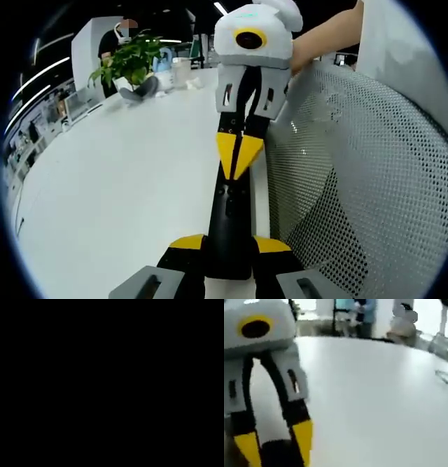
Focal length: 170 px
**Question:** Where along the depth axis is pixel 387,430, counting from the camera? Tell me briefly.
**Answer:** 9.2 in from the camera.

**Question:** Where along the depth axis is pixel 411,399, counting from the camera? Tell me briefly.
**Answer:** 13.7 in from the camera.

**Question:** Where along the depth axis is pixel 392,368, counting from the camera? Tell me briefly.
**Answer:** 19.9 in from the camera.

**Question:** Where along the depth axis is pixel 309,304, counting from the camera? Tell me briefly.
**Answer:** 127.4 in from the camera.

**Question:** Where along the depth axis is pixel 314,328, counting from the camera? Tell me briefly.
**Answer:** 103.4 in from the camera.

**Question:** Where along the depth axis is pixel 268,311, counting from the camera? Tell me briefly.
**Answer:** 4.4 in from the camera.

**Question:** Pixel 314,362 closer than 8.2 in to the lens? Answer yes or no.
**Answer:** No.

